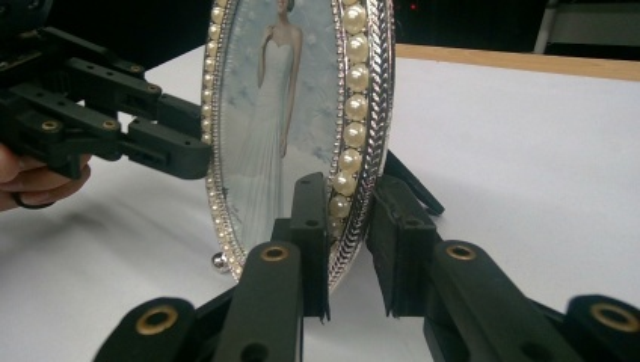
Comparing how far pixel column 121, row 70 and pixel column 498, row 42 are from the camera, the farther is pixel column 498, row 42.
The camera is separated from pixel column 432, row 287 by 7.5 cm.
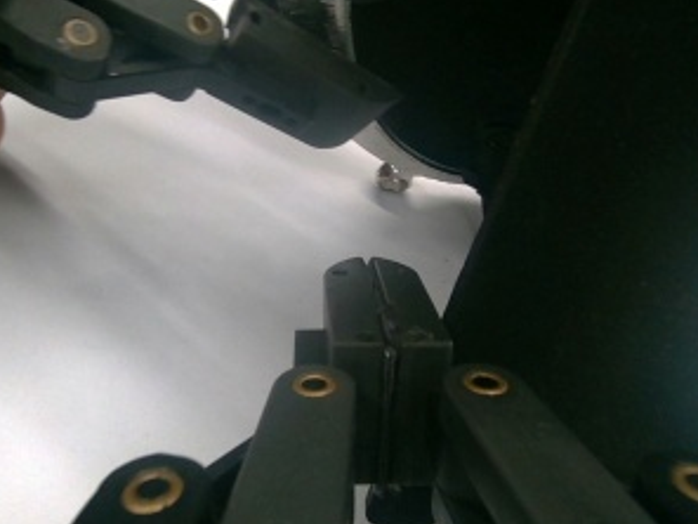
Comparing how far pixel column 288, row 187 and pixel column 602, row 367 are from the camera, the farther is pixel column 288, row 187.
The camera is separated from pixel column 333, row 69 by 11.2 cm.
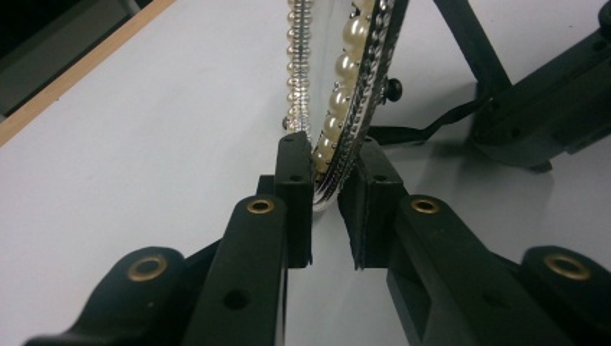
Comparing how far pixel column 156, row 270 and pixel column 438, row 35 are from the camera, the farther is pixel column 438, row 35.
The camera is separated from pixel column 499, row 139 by 10.1 cm.
